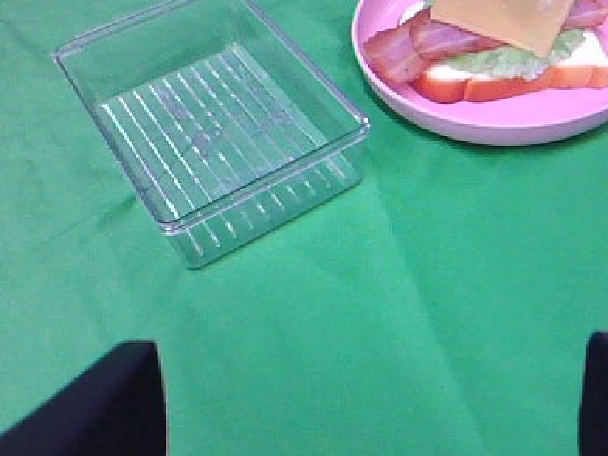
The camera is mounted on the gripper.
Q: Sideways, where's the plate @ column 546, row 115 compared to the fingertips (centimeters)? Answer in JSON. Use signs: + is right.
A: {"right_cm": 12.1}
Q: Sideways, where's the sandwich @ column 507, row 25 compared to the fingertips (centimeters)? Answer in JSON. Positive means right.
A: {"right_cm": 9.8}
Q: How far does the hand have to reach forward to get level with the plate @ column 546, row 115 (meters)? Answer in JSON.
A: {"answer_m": 0.381}
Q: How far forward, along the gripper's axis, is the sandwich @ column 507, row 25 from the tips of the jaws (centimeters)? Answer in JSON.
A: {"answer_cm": 41.0}
